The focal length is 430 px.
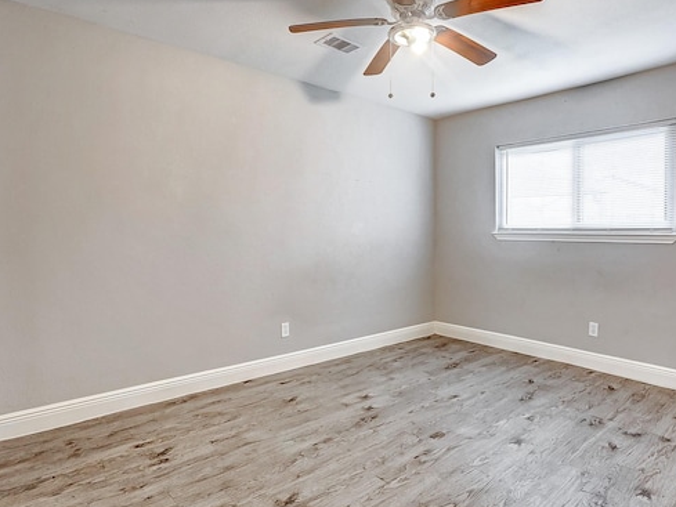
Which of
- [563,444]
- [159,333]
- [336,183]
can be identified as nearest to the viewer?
[563,444]

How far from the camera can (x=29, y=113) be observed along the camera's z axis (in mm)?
2637

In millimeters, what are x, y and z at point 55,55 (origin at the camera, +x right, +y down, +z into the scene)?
(-1724, -1217, 2703)

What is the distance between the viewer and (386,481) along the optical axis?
6.94 feet

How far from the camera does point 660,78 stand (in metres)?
3.21

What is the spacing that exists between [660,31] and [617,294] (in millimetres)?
2039

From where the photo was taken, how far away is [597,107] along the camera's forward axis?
359 centimetres

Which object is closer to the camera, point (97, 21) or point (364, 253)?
point (97, 21)

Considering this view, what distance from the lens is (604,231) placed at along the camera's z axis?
3.60 metres

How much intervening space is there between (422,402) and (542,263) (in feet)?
6.42

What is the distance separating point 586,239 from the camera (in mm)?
3723

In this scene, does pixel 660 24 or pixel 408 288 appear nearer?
pixel 660 24

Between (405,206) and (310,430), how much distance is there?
9.01 feet

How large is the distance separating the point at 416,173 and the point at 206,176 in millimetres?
2422

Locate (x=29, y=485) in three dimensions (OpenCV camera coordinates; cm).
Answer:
(-147, 111, 217)

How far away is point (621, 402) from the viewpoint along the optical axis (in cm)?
297

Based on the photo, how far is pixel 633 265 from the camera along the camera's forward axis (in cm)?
343

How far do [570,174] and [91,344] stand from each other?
4.13 m

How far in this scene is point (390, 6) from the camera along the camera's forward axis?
2252 millimetres

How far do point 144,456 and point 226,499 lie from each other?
2.17ft

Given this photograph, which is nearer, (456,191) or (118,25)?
(118,25)

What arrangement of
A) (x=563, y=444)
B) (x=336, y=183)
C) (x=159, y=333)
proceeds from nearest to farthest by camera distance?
(x=563, y=444)
(x=159, y=333)
(x=336, y=183)

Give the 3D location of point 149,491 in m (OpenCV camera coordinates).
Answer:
(-0.88, 1.11, 2.09)
